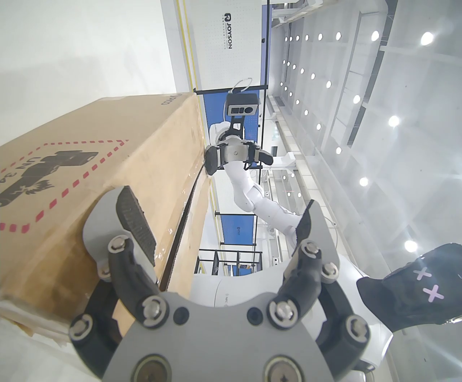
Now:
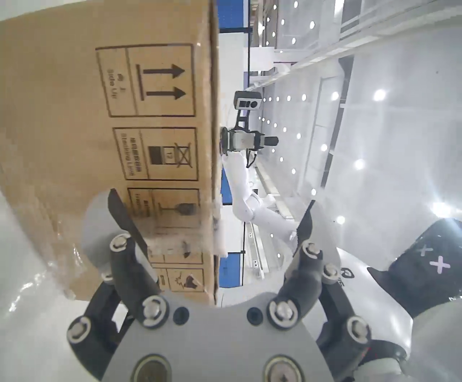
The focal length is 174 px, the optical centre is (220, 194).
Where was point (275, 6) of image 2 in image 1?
out of view
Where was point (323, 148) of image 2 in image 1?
[355, 100]
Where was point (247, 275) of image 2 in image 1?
[261, 232]
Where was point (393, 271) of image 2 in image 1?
[386, 284]
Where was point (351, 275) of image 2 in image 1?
hidden
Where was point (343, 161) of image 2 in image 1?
[376, 116]
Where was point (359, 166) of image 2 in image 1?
[393, 124]
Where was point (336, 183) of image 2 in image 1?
[365, 143]
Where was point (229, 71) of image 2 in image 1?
[244, 11]
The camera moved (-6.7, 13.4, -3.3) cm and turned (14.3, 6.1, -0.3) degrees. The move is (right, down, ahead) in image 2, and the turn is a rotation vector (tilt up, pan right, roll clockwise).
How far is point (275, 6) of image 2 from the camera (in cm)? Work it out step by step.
In image 1: out of view, so can't triangulate
Depth: about 500.5 cm
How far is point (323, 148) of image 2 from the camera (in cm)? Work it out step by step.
In image 1: (355, 100)
Lens distortion: too large to triangulate
Depth: about 523.7 cm
